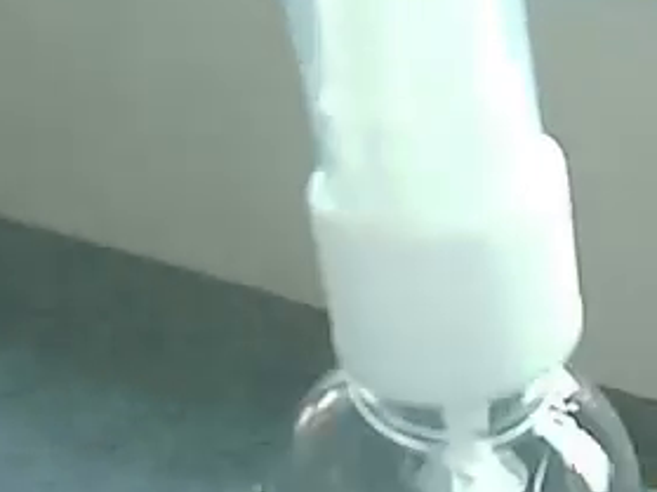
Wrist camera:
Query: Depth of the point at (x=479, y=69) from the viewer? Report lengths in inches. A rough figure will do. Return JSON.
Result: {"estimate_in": 3}
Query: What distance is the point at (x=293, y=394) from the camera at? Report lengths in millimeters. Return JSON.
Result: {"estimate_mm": 502}
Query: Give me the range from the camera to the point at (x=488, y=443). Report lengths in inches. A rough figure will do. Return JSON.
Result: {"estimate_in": 4}
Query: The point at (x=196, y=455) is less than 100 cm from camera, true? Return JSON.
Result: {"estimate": true}
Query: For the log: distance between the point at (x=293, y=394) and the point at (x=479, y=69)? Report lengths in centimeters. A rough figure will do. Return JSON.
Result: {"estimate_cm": 43}
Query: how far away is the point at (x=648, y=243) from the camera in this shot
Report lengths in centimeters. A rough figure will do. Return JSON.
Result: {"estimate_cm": 49}
